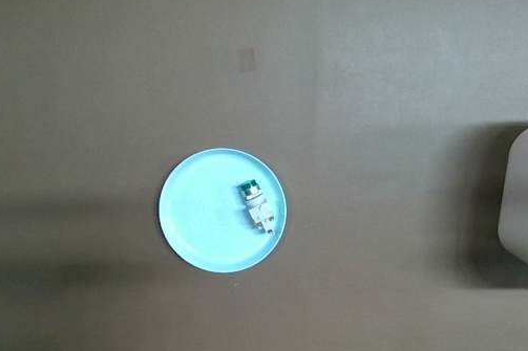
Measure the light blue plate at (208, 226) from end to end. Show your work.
True size ≈ 18.5 cm
Endpoints: (159, 210), (286, 210)
Size in pixels = 286 − 159 = 127 px
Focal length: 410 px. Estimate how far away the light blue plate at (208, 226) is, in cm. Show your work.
Distance = focal length × true size ÷ size in pixels = 410 × 18.5 ÷ 127 = 59.7 cm
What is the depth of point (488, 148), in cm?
58.7
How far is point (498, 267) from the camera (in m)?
0.632
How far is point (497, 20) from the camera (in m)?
0.546
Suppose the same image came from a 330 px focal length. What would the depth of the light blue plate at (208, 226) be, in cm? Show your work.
Distance = focal length × true size ÷ size in pixels = 330 × 18.5 ÷ 127 = 48.1 cm
